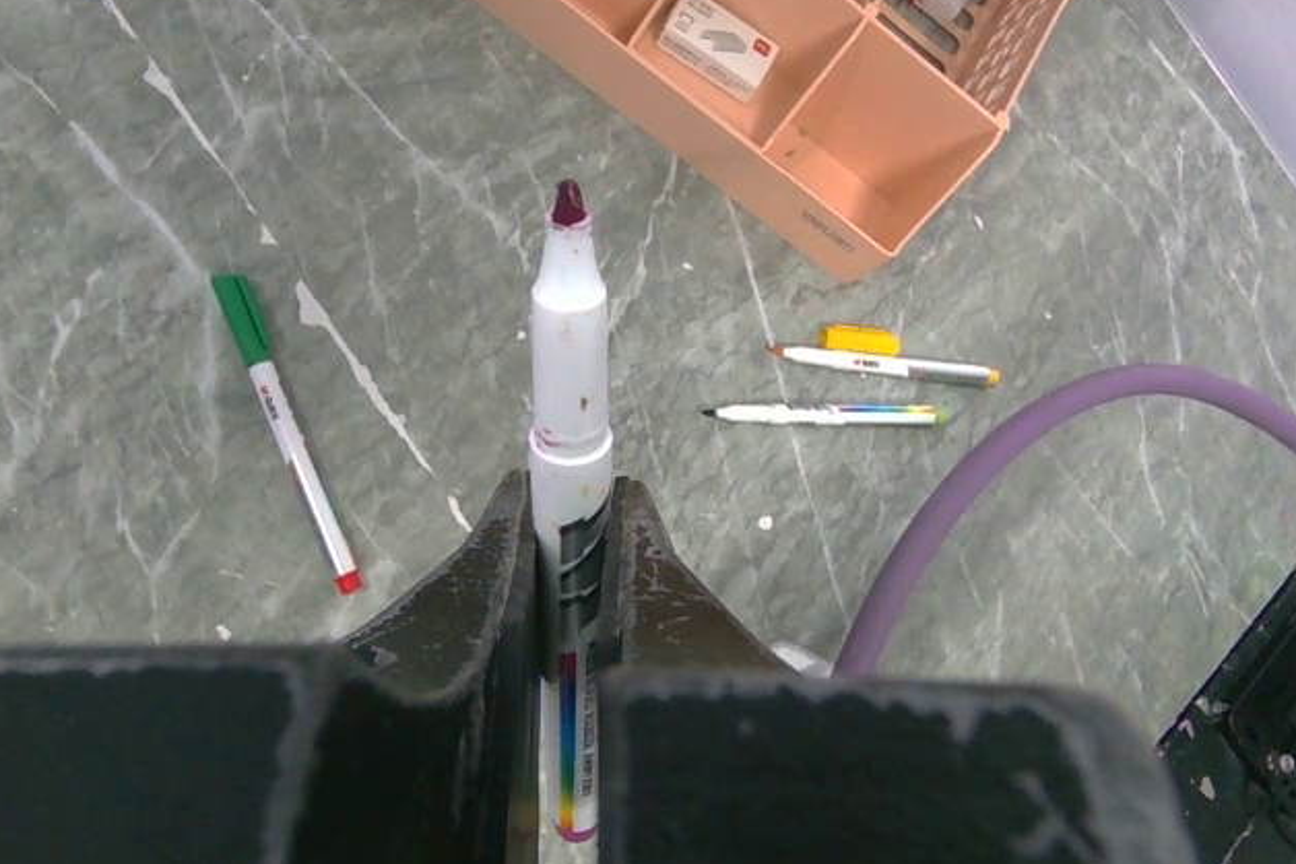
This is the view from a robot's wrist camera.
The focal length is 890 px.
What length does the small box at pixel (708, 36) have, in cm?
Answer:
5.4 cm
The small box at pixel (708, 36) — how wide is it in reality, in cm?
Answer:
3.4 cm
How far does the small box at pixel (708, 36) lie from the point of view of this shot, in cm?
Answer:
42.8 cm
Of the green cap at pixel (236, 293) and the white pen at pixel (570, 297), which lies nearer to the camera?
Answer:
The white pen
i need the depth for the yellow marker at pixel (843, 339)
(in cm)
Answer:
45.4 cm
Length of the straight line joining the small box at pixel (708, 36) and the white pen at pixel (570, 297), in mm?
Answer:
377 mm
